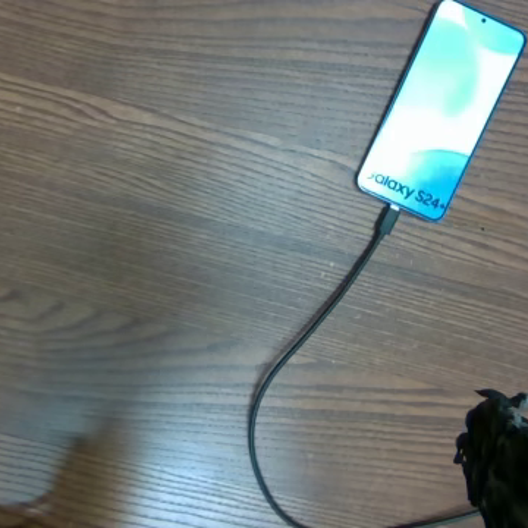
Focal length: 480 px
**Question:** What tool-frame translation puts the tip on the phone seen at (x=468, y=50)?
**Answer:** 19.8 centimetres to the right, 6.1 centimetres up, 32.4 centimetres forward

